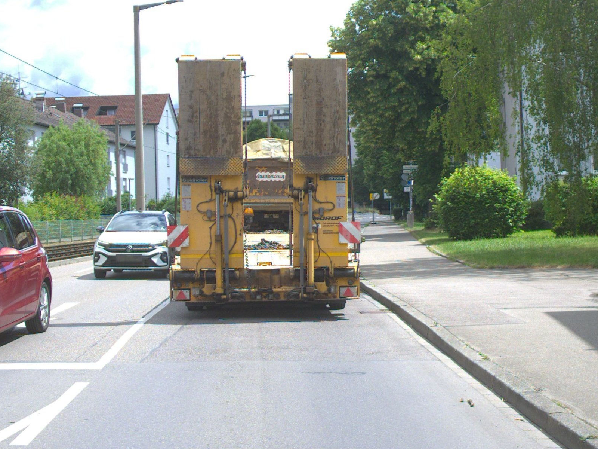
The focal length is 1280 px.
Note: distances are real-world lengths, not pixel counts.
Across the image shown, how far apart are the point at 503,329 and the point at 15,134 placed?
5040 centimetres

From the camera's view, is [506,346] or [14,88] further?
[14,88]

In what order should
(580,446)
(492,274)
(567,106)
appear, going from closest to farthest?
(580,446), (492,274), (567,106)

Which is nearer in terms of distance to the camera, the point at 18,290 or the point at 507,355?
the point at 507,355

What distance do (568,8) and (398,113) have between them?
35400 mm

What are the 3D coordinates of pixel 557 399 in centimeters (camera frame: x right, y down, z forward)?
(203, 136, 1008)

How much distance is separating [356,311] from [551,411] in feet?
28.9

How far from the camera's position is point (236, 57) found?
54.1ft

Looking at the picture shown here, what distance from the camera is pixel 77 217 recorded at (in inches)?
2928

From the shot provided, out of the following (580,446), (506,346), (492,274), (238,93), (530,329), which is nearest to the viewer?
(580,446)

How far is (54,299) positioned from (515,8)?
15.7 m

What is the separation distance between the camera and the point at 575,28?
28.4m

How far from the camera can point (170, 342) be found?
15.0 m

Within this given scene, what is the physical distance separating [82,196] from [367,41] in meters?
22.4

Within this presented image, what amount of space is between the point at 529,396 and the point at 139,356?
5053 mm

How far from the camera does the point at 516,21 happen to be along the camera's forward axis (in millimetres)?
27958

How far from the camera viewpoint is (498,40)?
1195 inches

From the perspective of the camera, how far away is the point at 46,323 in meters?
15.1

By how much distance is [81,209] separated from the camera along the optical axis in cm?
7559

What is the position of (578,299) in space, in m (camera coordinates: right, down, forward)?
(4.24, 1.12, 19.46)

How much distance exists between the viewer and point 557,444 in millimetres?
8675

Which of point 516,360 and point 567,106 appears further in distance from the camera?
point 567,106

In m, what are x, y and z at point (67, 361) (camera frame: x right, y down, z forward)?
(-2.41, 1.41, 13.29)
